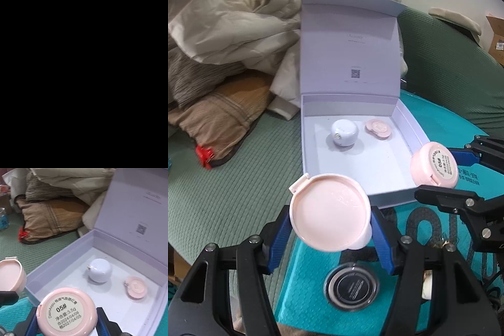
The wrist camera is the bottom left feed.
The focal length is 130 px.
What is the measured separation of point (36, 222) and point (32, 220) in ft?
0.075

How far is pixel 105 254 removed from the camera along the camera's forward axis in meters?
0.338

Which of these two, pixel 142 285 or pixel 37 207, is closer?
pixel 142 285

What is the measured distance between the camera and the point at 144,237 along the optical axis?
26.8cm

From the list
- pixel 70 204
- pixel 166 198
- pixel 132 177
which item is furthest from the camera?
pixel 70 204

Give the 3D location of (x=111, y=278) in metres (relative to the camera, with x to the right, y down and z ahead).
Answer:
(0.061, 0.056, 0.280)

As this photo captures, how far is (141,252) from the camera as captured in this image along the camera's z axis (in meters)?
0.274

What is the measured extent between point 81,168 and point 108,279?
0.286 m

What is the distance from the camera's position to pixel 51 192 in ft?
1.260

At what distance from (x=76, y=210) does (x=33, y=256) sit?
0.626 ft

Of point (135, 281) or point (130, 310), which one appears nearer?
point (130, 310)

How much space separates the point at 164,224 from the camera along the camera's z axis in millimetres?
242

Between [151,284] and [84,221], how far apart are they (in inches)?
9.40

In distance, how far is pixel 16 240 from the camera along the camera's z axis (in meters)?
0.391

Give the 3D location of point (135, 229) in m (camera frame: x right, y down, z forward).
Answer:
(0.114, -0.053, 0.277)

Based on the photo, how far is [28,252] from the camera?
1.138ft

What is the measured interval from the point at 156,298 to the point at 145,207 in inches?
7.74

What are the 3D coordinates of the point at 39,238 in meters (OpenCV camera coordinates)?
(-0.133, -0.043, 0.386)

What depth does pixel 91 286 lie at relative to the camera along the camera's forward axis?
262mm

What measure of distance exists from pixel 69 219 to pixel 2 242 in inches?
9.17

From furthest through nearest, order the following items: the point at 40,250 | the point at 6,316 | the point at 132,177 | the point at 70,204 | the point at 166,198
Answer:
the point at 70,204 > the point at 40,250 > the point at 132,177 > the point at 166,198 > the point at 6,316

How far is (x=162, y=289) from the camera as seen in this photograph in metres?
0.254

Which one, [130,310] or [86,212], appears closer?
[130,310]
